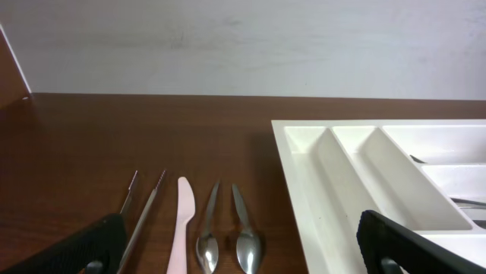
Question: If the gripper closed right now aiming at the thin metal utensil at (137, 230), on which side of the gripper, from the camera's view, would the thin metal utensil at (137, 230) be left behind, left or right? Answer in JSON.
Answer: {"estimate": "left"}

Question: During a left-to-right gripper sweep in the camera's view, is the thin metal utensil at (137, 230) reached after or before the gripper's present spot? Answer in JSON.
Answer: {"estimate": "before"}

